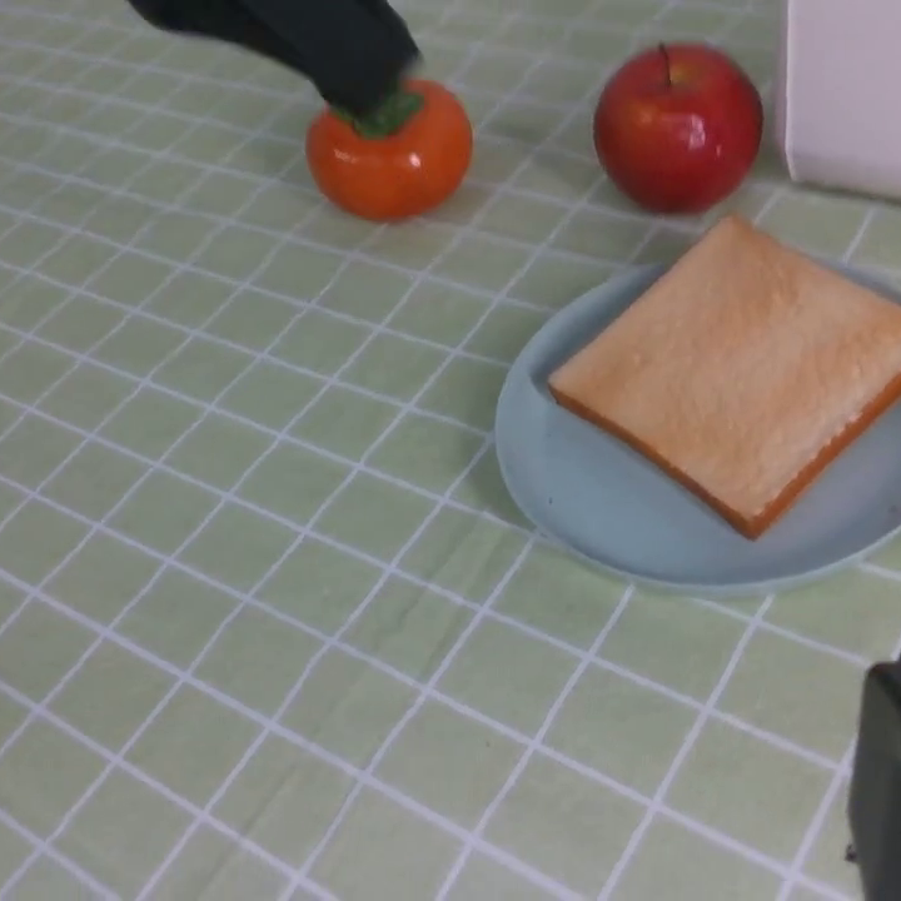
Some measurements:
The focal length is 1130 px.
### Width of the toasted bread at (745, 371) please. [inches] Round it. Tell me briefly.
A grasp on the toasted bread at (745, 371) requires a jaw opening of about 4 in.

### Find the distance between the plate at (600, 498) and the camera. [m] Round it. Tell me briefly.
The camera is separated from the plate at (600, 498) by 0.46 m.

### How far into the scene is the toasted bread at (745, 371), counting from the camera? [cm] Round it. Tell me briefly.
The camera is separated from the toasted bread at (745, 371) by 46 cm.

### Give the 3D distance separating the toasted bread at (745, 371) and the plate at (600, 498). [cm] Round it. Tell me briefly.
The straight-line distance between the toasted bread at (745, 371) and the plate at (600, 498) is 8 cm.

